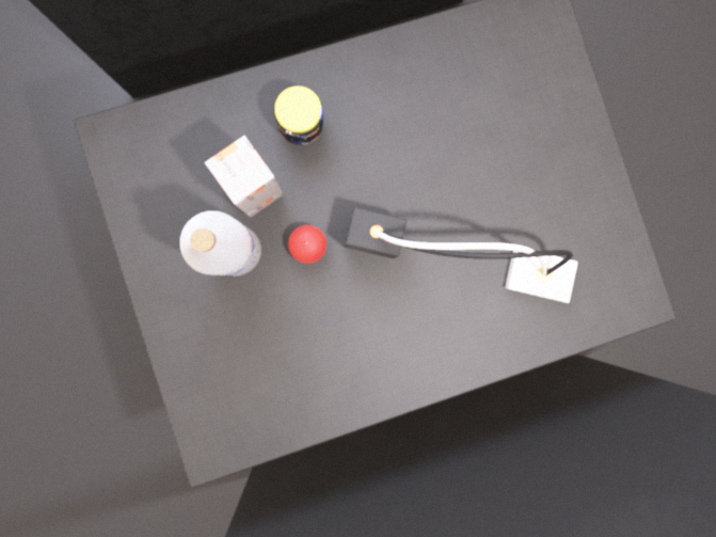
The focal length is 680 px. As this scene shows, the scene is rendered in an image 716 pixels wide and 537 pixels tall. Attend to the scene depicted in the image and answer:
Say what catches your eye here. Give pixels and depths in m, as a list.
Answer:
- bottle (219, 245): 0.893 m
- box (244, 177): 0.973 m
- jar (299, 115): 1.082 m

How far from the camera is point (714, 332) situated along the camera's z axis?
1.858 metres

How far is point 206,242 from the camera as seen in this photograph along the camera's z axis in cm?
86.3

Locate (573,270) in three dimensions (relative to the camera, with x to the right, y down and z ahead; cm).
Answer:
(37.7, 0.4, 117.1)

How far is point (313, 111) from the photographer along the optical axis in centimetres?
108.4

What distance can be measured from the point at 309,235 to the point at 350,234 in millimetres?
78

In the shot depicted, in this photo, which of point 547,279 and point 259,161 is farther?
point 547,279

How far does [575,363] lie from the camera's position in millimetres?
1746

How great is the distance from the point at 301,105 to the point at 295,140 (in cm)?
7.6

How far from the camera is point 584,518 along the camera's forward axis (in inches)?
35.35

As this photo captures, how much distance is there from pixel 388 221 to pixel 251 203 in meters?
0.220

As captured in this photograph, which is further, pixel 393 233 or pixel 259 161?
pixel 393 233

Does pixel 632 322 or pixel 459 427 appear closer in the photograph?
pixel 632 322

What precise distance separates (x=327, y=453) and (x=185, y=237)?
3.043 feet

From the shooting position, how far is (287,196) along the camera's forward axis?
1.179m

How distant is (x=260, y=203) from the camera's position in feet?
3.640

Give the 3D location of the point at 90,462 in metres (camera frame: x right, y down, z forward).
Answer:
(-0.688, 0.498, 1.776)

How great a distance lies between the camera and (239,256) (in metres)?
0.939
